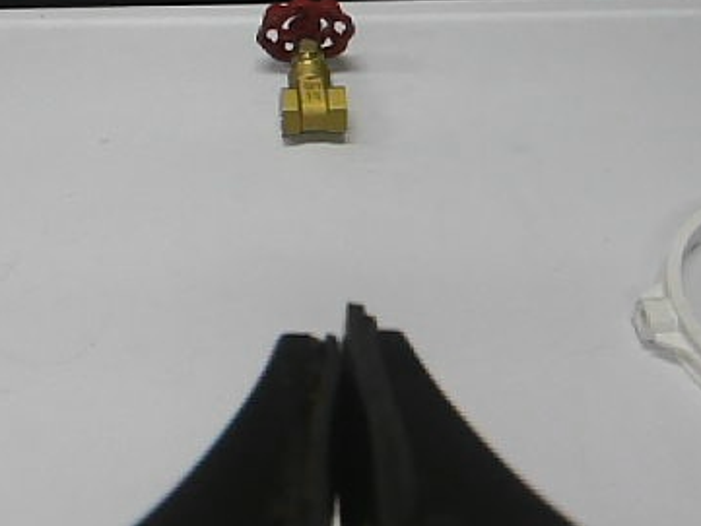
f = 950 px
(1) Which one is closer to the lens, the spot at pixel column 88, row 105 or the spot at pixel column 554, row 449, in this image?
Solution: spot at pixel column 554, row 449
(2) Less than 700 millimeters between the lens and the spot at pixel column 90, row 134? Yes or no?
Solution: Yes.
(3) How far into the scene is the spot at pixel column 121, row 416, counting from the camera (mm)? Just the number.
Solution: 378
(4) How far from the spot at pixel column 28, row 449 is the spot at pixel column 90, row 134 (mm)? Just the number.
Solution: 177
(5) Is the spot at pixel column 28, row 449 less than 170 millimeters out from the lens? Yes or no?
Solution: No.
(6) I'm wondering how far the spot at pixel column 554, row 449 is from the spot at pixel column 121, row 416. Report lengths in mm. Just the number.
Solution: 168
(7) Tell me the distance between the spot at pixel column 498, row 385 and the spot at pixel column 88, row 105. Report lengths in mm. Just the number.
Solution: 259
